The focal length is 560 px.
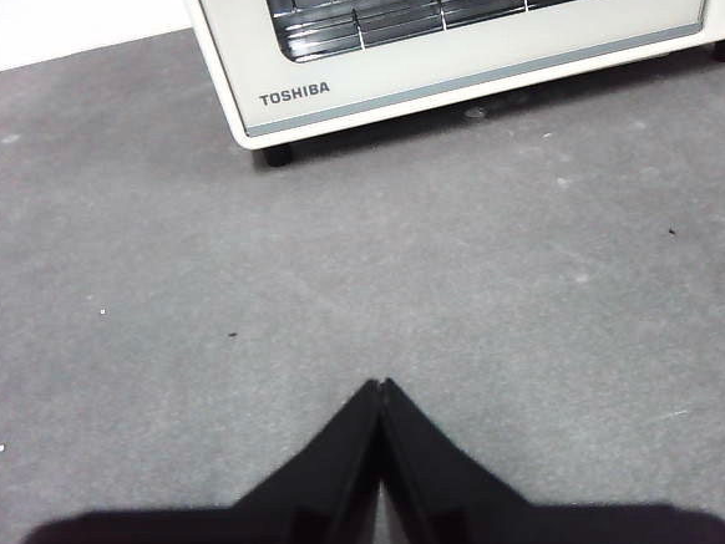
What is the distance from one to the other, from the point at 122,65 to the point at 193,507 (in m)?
0.537

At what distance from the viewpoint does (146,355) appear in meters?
0.276

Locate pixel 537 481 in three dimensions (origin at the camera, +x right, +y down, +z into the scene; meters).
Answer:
(0.060, 0.072, 0.192)

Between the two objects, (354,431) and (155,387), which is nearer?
(354,431)

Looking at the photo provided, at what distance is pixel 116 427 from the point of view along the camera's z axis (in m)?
0.246

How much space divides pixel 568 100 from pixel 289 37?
0.638 feet

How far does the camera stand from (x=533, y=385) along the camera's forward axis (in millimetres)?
222

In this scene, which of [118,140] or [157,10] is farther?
[157,10]

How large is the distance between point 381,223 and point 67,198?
23.7 cm

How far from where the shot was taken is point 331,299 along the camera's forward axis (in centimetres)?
28.2

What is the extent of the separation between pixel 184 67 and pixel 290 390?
44.2 cm

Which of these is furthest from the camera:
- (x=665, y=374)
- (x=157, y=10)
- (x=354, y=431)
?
(x=157, y=10)

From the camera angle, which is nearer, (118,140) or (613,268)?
(613,268)

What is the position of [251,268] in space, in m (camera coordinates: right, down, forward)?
(-0.061, -0.002, 0.313)

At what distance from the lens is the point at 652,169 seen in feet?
1.032

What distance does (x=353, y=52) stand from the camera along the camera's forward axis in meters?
0.341

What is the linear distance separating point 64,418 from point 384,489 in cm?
19.4

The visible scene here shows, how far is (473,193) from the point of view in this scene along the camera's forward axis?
1.079 ft

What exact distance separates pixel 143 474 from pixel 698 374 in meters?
0.218

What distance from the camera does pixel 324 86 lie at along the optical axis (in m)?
0.351

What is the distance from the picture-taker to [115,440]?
241 mm

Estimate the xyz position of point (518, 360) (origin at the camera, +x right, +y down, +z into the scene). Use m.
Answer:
(0.065, 0.037, 0.232)

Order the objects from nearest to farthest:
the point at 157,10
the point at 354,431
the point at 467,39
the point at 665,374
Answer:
the point at 354,431 → the point at 665,374 → the point at 467,39 → the point at 157,10
